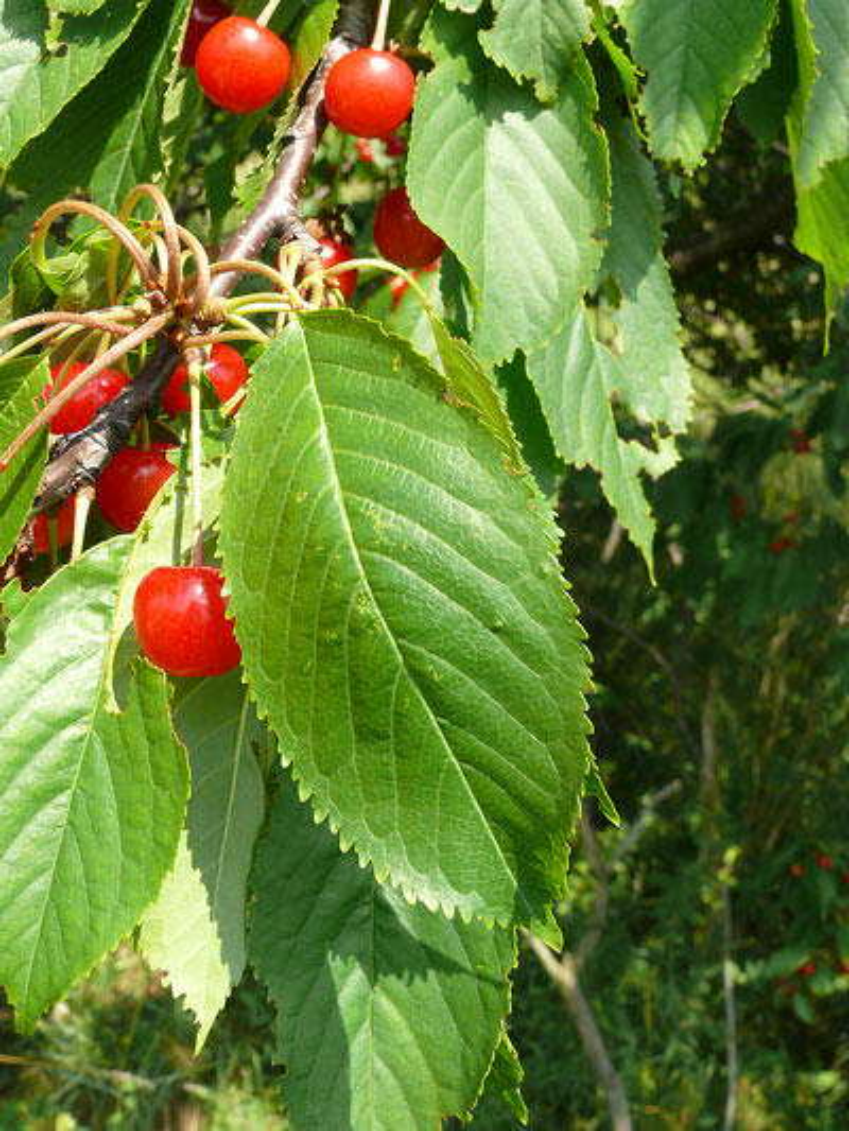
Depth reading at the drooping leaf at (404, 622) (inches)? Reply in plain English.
The camera is 9.3 inches from the drooping leaf at (404, 622).
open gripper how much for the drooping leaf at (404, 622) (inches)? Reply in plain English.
Best guess: 1.9 inches.
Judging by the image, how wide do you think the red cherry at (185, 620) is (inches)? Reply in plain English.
Something like 0.8 inches.
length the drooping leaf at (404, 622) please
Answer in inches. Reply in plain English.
Approximately 3.7 inches.
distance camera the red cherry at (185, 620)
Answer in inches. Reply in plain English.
It's about 10.1 inches away.
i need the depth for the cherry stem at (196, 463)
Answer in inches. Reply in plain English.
Looks like 10.7 inches.
